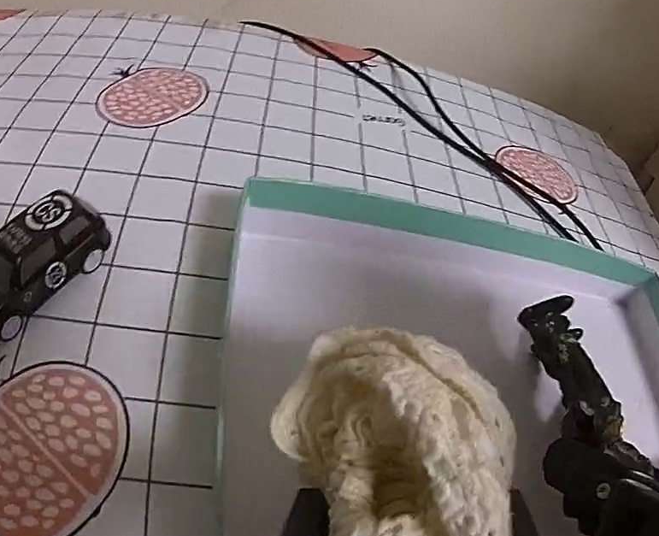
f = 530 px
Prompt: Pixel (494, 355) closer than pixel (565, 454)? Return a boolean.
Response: False

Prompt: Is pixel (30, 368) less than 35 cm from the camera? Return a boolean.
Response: True

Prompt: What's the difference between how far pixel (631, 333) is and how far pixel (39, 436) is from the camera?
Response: Depth difference is 10.9 cm.

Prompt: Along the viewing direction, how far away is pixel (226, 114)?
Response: Roughly 29.6 cm from the viewpoint.

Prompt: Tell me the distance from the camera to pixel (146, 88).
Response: It's 29.6 cm away.

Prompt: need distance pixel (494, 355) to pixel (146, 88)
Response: Just about 25.0 cm.

